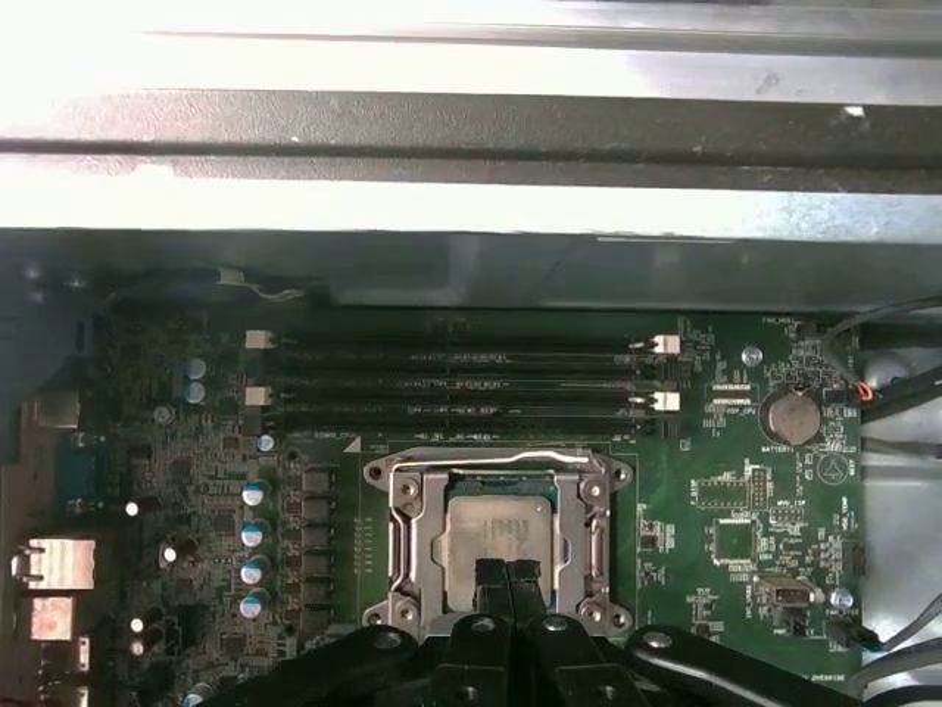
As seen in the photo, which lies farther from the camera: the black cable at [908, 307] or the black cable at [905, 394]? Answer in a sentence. For the black cable at [908, 307] versus the black cable at [905, 394], the deeper object is the black cable at [905, 394].
